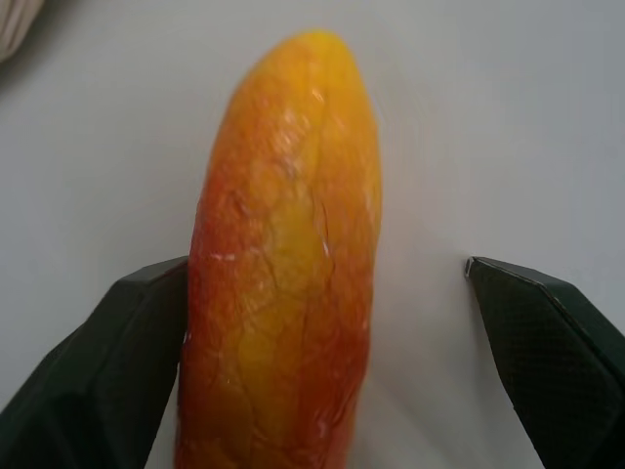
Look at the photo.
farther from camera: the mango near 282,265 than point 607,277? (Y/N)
N
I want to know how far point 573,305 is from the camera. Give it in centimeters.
6.8 cm
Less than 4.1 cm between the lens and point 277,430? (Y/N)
N
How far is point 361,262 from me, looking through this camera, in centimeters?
7.5 cm
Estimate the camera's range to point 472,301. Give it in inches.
4.1 in
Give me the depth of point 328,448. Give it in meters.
0.073 m
